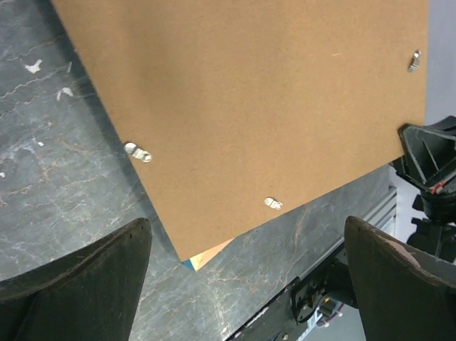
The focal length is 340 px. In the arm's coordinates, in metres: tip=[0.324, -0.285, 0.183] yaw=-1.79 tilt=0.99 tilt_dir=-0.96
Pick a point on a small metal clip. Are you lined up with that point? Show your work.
Small metal clip: at (132, 149)
Spot straight below the gripper: (92, 174)
Error right in the picture ≈ 0.020 m
Error up in the picture ≈ 0.021 m
Picture right, in the arm's axes = (cos(yaw), sin(yaw)) = (cos(-1.79), sin(-1.79)) = (-0.217, -0.976)
Picture up, in the arm's axes = (-sin(yaw), cos(yaw)) = (0.976, -0.217)
Move = error right × picture right + error up × picture up = 0.020 × (-0.217, -0.976) + 0.021 × (0.976, -0.217) = (0.016, -0.024) m
Goal = tip + move = (0.324, -0.285) + (0.016, -0.024) = (0.340, -0.309) m
Distance to move = √(0.016² + (-0.024)²) = 0.029 m
Lined up (within 0.02 m)? 0.029 ≥ 0.02, so no
